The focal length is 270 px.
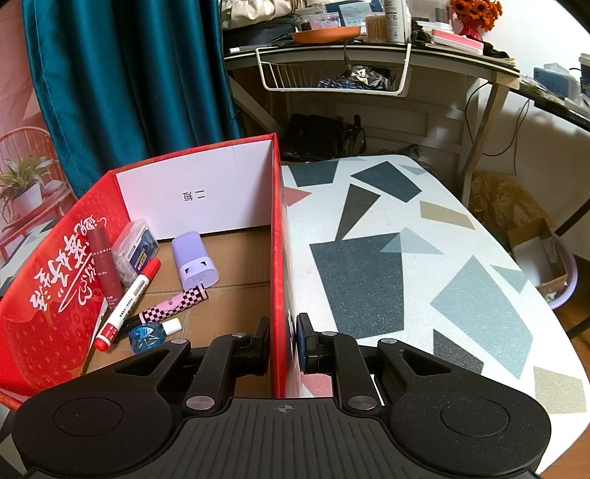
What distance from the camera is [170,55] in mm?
404

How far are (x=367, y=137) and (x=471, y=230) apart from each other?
0.83 meters

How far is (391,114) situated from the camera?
90.5cm

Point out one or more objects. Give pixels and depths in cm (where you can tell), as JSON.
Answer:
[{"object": "small blue bottle", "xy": [150, 334], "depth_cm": 23.3}, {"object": "checkered tube", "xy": [171, 306], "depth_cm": 26.0}, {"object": "red marker", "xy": [127, 306], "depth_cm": 24.9}, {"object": "wire basket", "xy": [332, 70]}, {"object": "purple case", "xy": [193, 262], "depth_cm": 28.6}, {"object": "patterned table", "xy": [405, 258], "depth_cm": 29.6}]

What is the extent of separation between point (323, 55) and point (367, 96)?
52.7 cm

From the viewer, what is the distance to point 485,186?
0.75m

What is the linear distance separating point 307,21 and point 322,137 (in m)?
0.41

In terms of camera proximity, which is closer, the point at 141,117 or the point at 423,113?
the point at 141,117

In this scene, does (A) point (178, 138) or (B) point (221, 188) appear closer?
(B) point (221, 188)

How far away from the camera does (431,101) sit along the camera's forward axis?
0.79 metres

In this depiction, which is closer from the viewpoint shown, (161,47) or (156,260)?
(156,260)

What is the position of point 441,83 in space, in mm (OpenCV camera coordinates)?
(565, -629, 723)

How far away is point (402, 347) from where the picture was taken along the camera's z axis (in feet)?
0.27

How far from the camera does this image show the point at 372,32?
41.6cm

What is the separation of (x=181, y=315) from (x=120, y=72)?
1.579ft

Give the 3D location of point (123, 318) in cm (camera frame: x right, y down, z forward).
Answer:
(-16.2, 6.0, 24.0)

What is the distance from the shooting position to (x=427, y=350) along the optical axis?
0.21 m

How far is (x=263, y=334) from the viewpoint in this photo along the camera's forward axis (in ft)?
0.34
